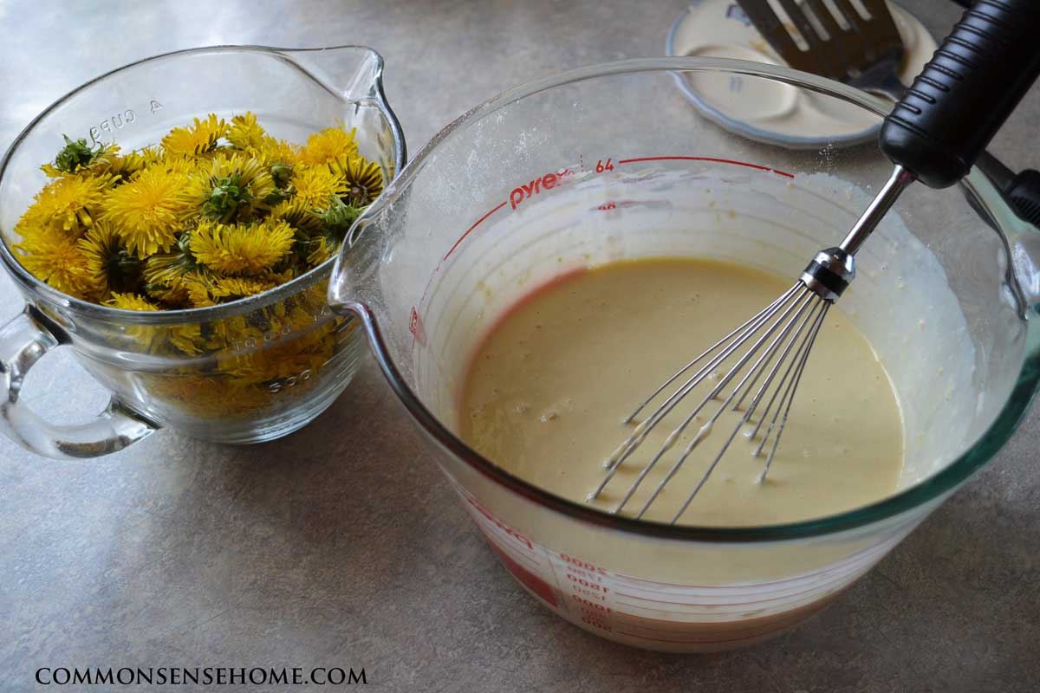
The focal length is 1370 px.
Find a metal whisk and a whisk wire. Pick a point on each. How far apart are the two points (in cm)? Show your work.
Metal whisk: at (763, 355), depth: about 47.1 cm
Whisk wire: at (737, 390), depth: about 47.0 cm
Difference across the image: about 1.5 cm
Depth difference = 47.1 - 47.0 = 0.1 cm
Total distance = sqrt(difference across the image^2 + depth difference^2) = sqrt(1.5^2 + 0.1^2) = 1.5 cm
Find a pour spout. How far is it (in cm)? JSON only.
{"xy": [342, 69], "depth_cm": 56.3}
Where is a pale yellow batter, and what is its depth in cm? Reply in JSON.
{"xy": [635, 349], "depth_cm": 52.2}
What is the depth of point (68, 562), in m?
0.506
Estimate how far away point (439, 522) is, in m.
0.507
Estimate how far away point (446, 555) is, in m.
0.498
